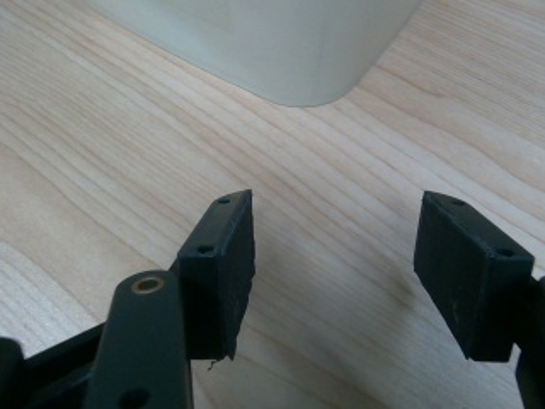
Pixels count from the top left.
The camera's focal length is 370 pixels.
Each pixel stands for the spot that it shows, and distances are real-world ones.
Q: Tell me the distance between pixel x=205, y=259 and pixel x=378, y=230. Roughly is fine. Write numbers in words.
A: seven centimetres
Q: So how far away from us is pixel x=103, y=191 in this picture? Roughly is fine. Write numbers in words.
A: thirteen centimetres
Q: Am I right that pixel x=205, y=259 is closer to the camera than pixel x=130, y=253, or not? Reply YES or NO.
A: YES
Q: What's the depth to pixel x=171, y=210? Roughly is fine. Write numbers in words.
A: twelve centimetres
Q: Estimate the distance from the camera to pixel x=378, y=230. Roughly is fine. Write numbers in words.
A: twelve centimetres
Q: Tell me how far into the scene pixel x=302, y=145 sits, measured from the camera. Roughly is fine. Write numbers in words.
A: thirteen centimetres
